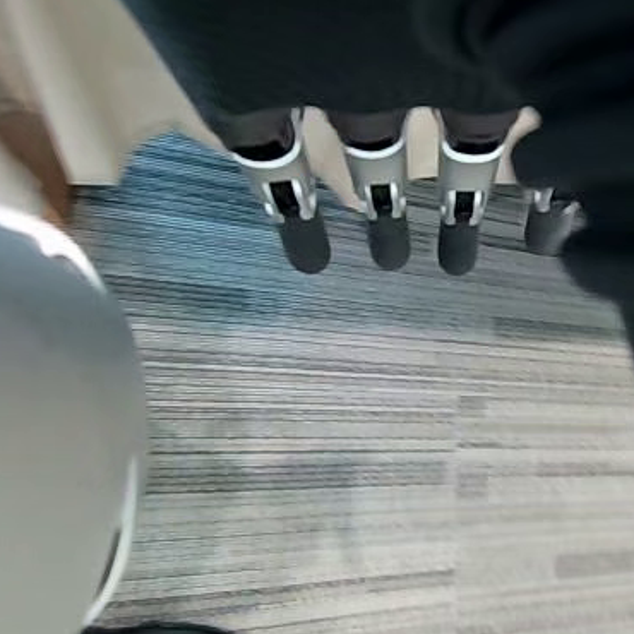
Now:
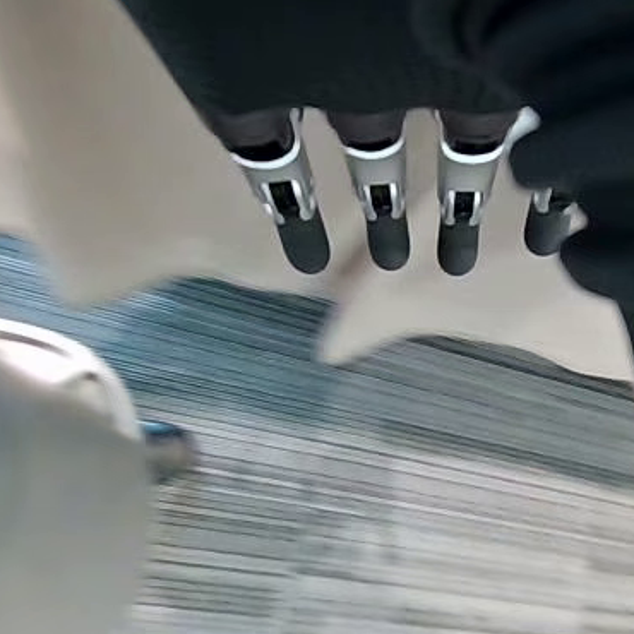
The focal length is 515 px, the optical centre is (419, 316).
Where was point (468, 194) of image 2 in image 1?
on the gripper
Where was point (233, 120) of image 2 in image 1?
on the gripper
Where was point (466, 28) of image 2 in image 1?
on the gripper
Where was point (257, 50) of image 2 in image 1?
on the gripper
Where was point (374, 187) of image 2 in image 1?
on the gripper
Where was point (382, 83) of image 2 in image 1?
on the gripper
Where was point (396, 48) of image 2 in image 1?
on the gripper
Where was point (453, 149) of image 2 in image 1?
on the gripper
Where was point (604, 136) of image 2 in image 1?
on the gripper
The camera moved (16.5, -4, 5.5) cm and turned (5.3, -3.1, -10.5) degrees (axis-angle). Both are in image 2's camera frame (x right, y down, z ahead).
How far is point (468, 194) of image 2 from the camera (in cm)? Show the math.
Match in image 1: it moves with the camera, so can't triangulate
Estimated depth ~ 14.9 cm
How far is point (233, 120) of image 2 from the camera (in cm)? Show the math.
Match in image 1: it moves with the camera, so can't triangulate
Estimated depth ~ 9.9 cm
